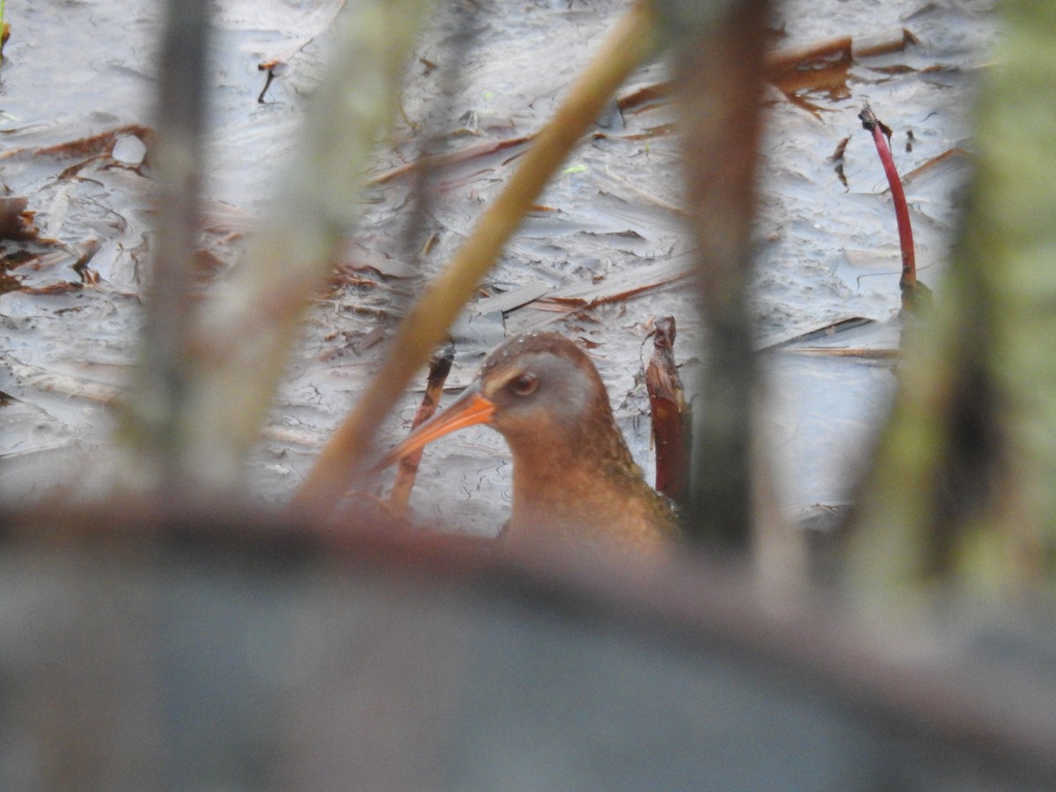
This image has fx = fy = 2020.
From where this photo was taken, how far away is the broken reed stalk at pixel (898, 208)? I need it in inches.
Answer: 23.6 inches
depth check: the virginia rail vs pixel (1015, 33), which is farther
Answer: The virginia rail
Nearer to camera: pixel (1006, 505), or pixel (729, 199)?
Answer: Pixel (729, 199)
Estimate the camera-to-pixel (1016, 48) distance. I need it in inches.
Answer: 14.7 inches
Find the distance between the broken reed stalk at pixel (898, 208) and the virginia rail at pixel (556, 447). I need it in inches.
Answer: 4.9 inches
